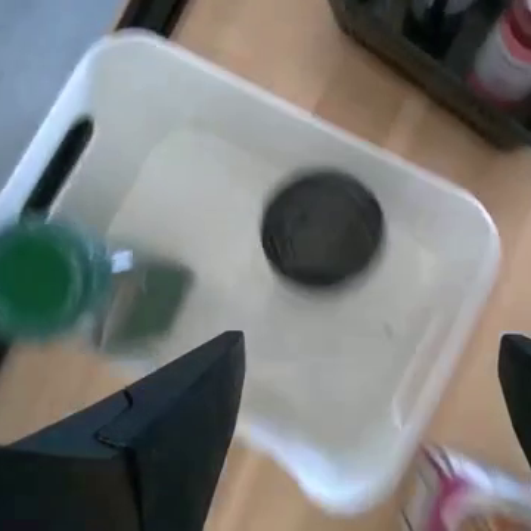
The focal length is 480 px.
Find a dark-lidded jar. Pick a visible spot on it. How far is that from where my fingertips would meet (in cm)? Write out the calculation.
Where the fingertips would meet: pixel (370, 353), depth ≈ 11.0 cm
Dark-lidded jar: pixel (322, 229), depth ≈ 16.5 cm
Ahead = object depth - fingertip depth = 16.5 - 11.0 = 5.5 cm
Right of the fingertips ≈ -1.1 cm
Down from the fingertips ≈ -3.3 cm
Distance = √(ahead² + right² + down²) = √(5.5² + (-1.1)² + (-3.3)²) = 6.5 cm
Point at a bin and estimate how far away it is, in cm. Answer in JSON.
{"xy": [469, 235], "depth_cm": 21.3}
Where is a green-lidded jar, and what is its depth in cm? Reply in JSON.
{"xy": [36, 278], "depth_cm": 16.1}
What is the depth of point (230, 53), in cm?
28.7
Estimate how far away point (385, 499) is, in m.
0.263
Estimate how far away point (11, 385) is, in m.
0.266
